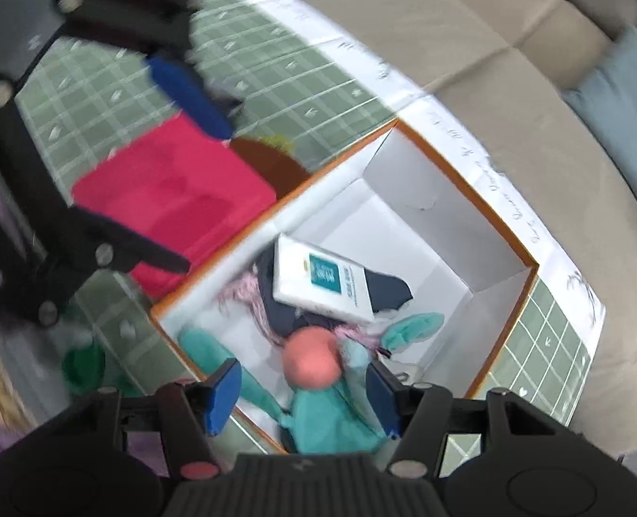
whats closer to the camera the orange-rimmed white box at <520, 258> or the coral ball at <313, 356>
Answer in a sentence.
The orange-rimmed white box at <520, 258> and the coral ball at <313, 356> differ in depth, and the closer of them is the coral ball.

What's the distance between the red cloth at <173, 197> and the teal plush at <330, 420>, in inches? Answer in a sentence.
The straight-line distance between the red cloth at <173, 197> and the teal plush at <330, 420> is 8.7 inches.

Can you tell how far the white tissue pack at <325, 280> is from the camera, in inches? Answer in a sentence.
The image puts the white tissue pack at <325, 280> at a depth of 12.4 inches.

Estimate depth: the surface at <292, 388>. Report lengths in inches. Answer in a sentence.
Looking through the camera, the surface at <292, 388> is about 12.1 inches away.

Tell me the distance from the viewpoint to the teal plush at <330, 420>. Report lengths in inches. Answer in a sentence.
The camera's distance to the teal plush at <330, 420> comes out to 11.2 inches.

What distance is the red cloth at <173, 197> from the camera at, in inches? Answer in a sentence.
The camera sees the red cloth at <173, 197> at a depth of 9.1 inches.

